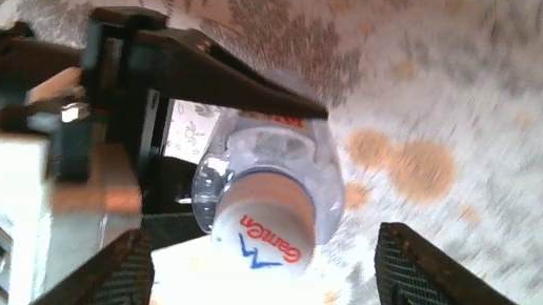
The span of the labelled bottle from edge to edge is 5.6 centimetres.
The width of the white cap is 2.9 centimetres.
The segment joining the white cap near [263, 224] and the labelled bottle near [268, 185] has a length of 1.2 centimetres.
